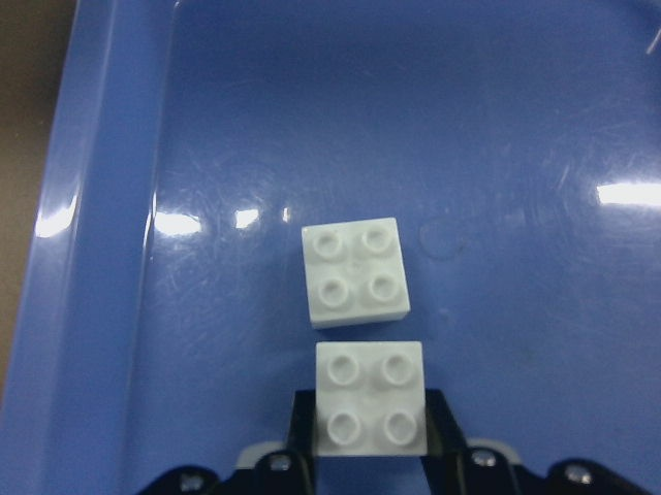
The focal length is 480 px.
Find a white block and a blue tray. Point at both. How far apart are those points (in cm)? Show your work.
White block: pixel (370, 382), depth ~ 13.8 cm
Blue tray: pixel (221, 126), depth ~ 19.0 cm
Offset in the image plane ~ 10.3 cm
Depth offset = 19.0 - 13.8 = 5.2 cm
Total distance = sqrt(offset in the image plane**2 + depth offset**2) = sqrt(10.3**2 + 5.2**2) = 11.5 cm
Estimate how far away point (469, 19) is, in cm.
20.6
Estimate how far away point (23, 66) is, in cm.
19.9
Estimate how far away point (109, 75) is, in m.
0.169
